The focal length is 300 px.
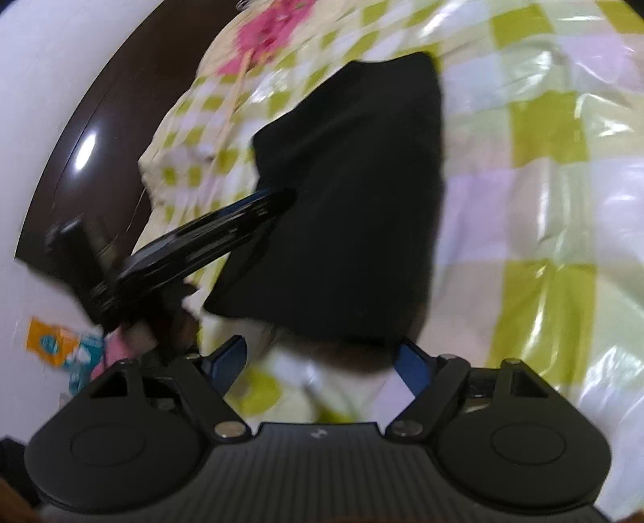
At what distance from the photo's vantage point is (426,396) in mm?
66

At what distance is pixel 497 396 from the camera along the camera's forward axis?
61 mm

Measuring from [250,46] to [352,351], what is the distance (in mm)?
935

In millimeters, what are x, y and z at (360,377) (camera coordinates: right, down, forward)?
(26, 64, 166)

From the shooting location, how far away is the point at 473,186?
0.489 feet

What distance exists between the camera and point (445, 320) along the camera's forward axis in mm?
138

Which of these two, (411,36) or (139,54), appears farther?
(139,54)

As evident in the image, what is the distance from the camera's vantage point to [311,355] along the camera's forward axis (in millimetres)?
201

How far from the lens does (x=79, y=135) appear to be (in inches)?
28.98

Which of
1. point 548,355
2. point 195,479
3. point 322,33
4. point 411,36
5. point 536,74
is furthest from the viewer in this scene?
point 322,33

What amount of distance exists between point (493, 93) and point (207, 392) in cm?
22.1

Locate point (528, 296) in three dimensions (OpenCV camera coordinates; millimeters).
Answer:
(97, 13, 111)

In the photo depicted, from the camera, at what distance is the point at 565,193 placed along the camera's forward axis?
10.8cm

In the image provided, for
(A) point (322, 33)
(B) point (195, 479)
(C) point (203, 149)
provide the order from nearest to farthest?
(B) point (195, 479) → (A) point (322, 33) → (C) point (203, 149)

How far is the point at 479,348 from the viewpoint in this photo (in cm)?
12.0

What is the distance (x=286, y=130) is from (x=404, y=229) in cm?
16.8

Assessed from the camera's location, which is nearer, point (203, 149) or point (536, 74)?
point (536, 74)

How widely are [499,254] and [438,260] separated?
35mm

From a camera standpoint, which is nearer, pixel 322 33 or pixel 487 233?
pixel 487 233

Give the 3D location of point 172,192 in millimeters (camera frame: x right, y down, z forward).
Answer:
(-410, -215, 767)

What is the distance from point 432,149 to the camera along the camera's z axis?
6.64 inches

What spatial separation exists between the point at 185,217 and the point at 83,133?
614 mm

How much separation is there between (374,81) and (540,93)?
14.3cm
